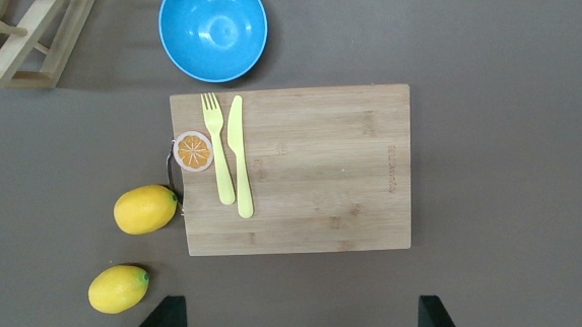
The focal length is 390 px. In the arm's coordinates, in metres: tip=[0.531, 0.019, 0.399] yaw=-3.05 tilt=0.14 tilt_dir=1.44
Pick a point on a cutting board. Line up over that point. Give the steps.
Cutting board: at (328, 148)
Where the gripper would land: (329, 138)
Offset right in the picture: about -0.001 m
Offset up in the picture: about -0.014 m
Picture right, in the arm's axes = (cos(yaw), sin(yaw)) = (cos(-3.05), sin(-3.05)) = (-0.996, -0.091)
Picture up, in the arm's axes = (-sin(yaw), cos(yaw)) = (0.091, -0.996)
Move = offset right * picture right + offset up * picture up = -0.001 * (-0.996, -0.091) + (-0.014) * (0.091, -0.996) = (0.000, 0.014) m
Goal = tip + move = (0.531, 0.019) + (0.000, 0.014) = (0.531, 0.033) m
Distance to move = sqrt(0.000^2 + 0.014^2) = 0.014 m
Lined up to begin with (within 0.02 m)? 0.014 < 0.02, so yes
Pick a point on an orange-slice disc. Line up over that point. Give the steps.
Orange-slice disc: at (193, 146)
Where the gripper would land: (329, 138)
Offset right in the picture: about -0.190 m
Offset up in the picture: about -0.008 m
Picture right, in the arm's axes = (cos(yaw), sin(yaw)) = (cos(-3.05), sin(-3.05)) = (-0.996, -0.091)
Picture up, in the arm's axes = (-sin(yaw), cos(yaw)) = (0.091, -0.996)
Move = offset right * picture right + offset up * picture up = -0.190 * (-0.996, -0.091) + (-0.008) * (0.091, -0.996) = (0.189, 0.025) m
Goal = tip + move = (0.531, 0.019) + (0.189, 0.025) = (0.720, 0.044) m
Distance to move = sqrt(0.189^2 + 0.025^2) = 0.191 m
Lined up to begin with (within 0.02 m)? 0.191 >= 0.02, so no
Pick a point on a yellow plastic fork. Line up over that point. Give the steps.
Yellow plastic fork: at (213, 116)
Where the gripper would land: (329, 138)
Offset right in the picture: about -0.158 m
Offset up in the picture: about 0.035 m
Picture right, in the arm's axes = (cos(yaw), sin(yaw)) = (cos(-3.05), sin(-3.05)) = (-0.996, -0.091)
Picture up, in the arm's axes = (-sin(yaw), cos(yaw)) = (0.091, -0.996)
Move = offset right * picture right + offset up * picture up = -0.158 * (-0.996, -0.091) + 0.035 * (0.091, -0.996) = (0.161, -0.020) m
Goal = tip + move = (0.531, 0.019) + (0.161, -0.020) = (0.692, -0.001) m
Distance to move = sqrt(0.161^2 + (-0.020)^2) = 0.162 m
Lined up to begin with (within 0.02 m)? 0.162 >= 0.02, so no
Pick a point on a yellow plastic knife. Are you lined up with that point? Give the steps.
Yellow plastic knife: at (236, 120)
Where the gripper would land: (329, 138)
Offset right in the picture: about -0.128 m
Offset up in the picture: about 0.028 m
Picture right, in the arm's axes = (cos(yaw), sin(yaw)) = (cos(-3.05), sin(-3.05)) = (-0.996, -0.091)
Picture up, in the arm's axes = (-sin(yaw), cos(yaw)) = (0.091, -0.996)
Move = offset right * picture right + offset up * picture up = -0.128 * (-0.996, -0.091) + 0.028 * (0.091, -0.996) = (0.130, -0.016) m
Goal = tip + move = (0.531, 0.019) + (0.130, -0.016) = (0.661, 0.003) m
Distance to move = sqrt(0.130^2 + (-0.016)^2) = 0.131 m
Lined up (within 0.02 m)? 0.131 >= 0.02, so no
